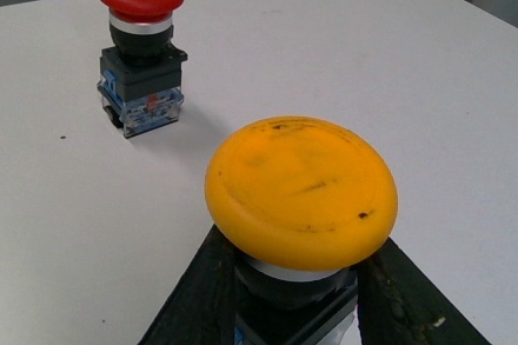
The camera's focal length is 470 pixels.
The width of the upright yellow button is 0.04 metres.
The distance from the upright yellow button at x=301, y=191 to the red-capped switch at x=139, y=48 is 0.16 metres.
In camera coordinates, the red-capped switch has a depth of 0.22 metres.
